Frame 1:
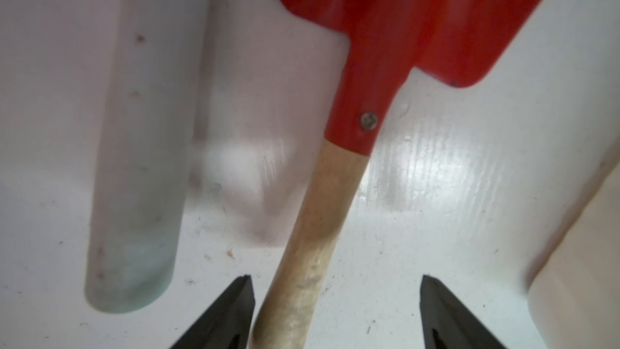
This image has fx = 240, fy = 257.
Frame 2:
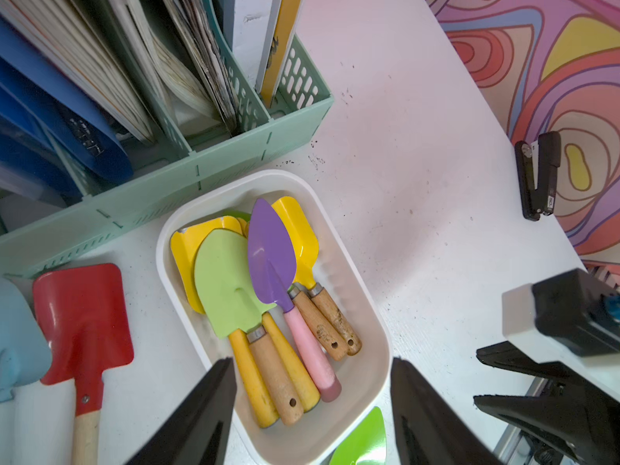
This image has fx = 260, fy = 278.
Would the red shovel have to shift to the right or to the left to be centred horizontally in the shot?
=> right
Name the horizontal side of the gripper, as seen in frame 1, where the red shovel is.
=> right
